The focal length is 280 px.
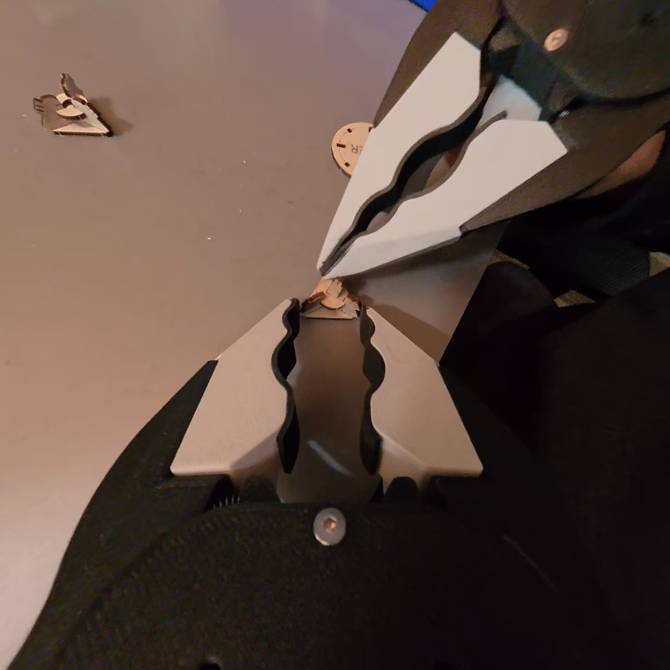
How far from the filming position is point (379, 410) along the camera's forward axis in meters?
0.077

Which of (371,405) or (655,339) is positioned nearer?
(371,405)

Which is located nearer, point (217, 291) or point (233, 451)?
point (233, 451)

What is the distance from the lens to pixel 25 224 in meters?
0.142

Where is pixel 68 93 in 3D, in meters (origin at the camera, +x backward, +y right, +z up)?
(-0.153, -0.145, 0.131)

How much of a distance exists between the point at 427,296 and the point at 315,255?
72mm

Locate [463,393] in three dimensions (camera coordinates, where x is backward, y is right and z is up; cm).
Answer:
(-8.4, 3.8, -1.7)

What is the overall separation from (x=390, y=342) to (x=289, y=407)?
0.047m

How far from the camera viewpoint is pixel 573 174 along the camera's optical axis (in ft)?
0.324

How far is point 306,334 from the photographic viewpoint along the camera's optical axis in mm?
153

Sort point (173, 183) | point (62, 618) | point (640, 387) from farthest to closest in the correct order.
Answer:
point (173, 183)
point (640, 387)
point (62, 618)

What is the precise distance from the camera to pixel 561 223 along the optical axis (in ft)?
0.790

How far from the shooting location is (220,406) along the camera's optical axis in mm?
78

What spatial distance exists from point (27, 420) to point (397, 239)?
6.95 inches

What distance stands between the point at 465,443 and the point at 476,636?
3.6cm

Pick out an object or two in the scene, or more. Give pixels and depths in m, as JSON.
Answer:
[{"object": "round wooden disc", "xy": [348, 148], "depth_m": 0.191}, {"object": "grey-brown table", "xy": [181, 235], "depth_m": 0.155}]

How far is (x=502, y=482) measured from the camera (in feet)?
0.200

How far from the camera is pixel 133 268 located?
14.6 centimetres
